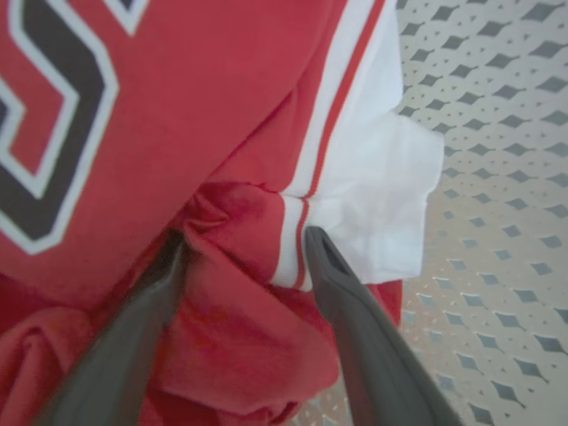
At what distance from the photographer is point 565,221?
0.375 feet

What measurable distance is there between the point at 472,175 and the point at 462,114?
0.028 m

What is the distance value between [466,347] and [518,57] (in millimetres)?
110

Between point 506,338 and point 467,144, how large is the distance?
0.271 feet

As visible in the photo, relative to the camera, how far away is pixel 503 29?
10.9 centimetres

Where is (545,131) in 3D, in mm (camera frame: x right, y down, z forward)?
(97, -31, 114)

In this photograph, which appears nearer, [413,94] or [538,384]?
[538,384]

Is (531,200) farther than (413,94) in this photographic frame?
No

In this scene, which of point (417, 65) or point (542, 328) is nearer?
point (542, 328)

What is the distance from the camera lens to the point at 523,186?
0.125 metres

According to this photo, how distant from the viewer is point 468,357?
0.372 ft

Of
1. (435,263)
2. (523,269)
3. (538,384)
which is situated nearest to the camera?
(538,384)

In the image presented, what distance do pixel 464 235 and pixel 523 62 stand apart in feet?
0.235

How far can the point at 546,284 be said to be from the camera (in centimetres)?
11.2

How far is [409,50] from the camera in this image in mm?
136

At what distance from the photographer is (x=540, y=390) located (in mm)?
95

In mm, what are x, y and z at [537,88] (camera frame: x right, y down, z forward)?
(91, -45, 110)

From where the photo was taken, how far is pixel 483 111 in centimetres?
12.8

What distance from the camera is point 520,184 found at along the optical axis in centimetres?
12.6

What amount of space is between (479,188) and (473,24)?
6.7 centimetres

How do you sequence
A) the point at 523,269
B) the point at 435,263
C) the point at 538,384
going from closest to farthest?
the point at 538,384 < the point at 523,269 < the point at 435,263

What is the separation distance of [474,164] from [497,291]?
56 mm

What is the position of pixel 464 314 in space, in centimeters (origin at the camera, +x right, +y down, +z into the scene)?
(7.5, 4.3, 12.5)
